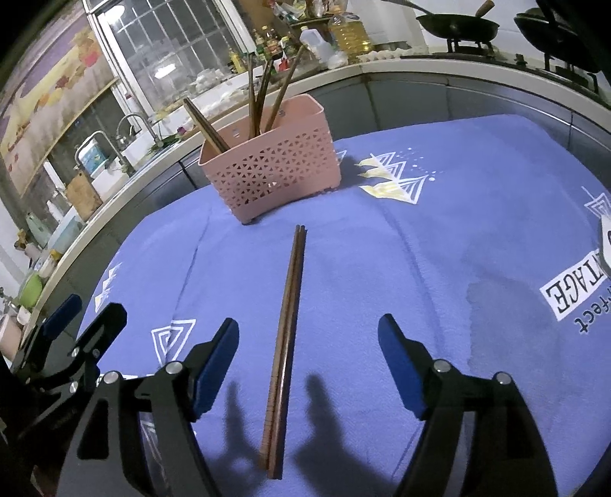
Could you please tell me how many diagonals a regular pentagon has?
A regular pentagon has five diagonals.

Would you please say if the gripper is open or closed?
It is open.

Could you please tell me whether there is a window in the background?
Yes, there is a window in the background.

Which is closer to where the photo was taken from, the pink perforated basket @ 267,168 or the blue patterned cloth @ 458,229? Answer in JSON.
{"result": "blue patterned cloth"}

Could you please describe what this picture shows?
A black gripper with blue pads reaches over a blue patterned cloth in a kitchen, where slim brown sticks lie near a pink basket holding more sticks.

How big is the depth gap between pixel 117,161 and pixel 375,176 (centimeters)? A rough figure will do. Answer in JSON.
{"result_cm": 56}

